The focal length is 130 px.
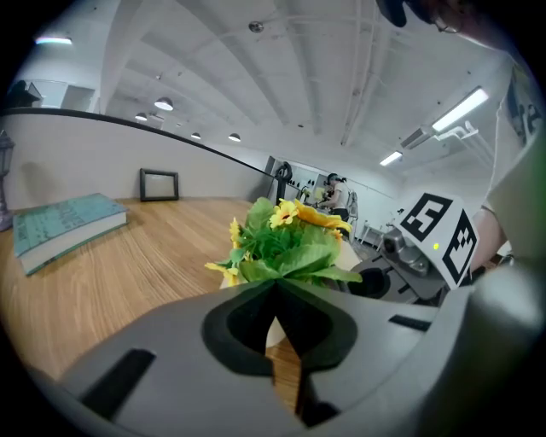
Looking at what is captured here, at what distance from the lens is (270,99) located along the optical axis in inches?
128.12

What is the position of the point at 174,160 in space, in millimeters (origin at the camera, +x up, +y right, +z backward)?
(222, -392, -412)

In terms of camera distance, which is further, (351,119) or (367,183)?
(367,183)

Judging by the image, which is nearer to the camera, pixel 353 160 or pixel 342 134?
pixel 342 134

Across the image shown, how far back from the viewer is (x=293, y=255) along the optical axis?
0.13 meters

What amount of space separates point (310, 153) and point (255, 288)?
5.71 metres

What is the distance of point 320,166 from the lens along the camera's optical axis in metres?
4.85

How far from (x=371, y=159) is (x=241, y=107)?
17.278 feet

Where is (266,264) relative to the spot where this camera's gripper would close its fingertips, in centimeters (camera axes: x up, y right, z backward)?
(0.6, -1.5, -1.2)

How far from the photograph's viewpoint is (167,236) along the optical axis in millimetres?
233

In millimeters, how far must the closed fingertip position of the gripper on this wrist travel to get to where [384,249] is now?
133

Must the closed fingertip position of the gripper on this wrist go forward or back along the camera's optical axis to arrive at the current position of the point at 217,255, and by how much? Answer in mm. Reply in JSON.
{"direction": "forward", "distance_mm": 135}

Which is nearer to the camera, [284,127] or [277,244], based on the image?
[277,244]

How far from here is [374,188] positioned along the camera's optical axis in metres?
3.98

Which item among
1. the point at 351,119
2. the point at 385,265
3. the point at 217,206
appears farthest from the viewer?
the point at 351,119

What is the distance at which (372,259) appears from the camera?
150mm

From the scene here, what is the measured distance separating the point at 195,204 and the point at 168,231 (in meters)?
0.26

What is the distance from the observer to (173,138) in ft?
1.21

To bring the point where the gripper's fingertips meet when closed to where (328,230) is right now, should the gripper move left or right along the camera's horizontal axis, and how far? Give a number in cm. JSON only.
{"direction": "right", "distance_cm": 5.9}

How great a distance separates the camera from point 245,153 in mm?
5519

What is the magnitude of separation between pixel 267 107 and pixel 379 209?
5.47 metres

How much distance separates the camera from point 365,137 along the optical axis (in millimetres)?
3255

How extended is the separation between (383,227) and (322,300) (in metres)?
5.51

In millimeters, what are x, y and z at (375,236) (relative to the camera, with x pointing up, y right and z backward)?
(-745, 3765, -3960)

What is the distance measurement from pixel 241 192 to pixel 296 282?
3.017 feet

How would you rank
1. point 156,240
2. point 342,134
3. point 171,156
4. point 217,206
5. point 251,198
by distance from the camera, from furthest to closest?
point 342,134 → point 251,198 → point 217,206 → point 171,156 → point 156,240

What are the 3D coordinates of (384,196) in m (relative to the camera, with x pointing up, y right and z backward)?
(0.733, 4.085, -3.835)
